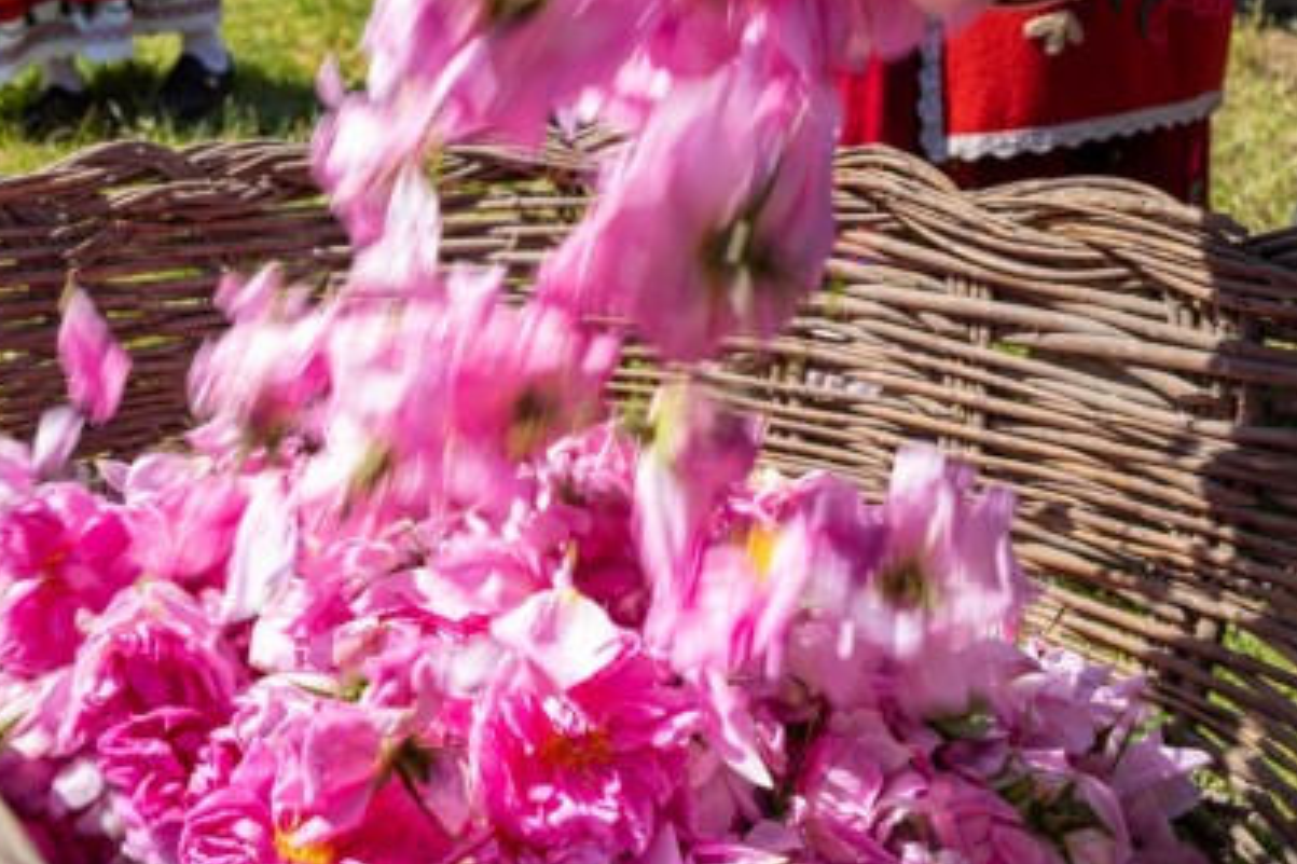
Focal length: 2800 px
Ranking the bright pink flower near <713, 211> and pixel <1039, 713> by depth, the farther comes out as pixel <1039, 713>.
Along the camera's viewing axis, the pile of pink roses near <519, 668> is 88 centimetres out.
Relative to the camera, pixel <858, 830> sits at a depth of 89 centimetres.
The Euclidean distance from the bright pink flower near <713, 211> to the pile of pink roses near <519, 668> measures 17 centimetres.
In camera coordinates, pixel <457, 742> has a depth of 88 centimetres.
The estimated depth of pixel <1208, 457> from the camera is 98 centimetres.
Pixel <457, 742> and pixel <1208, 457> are 30 centimetres apart.
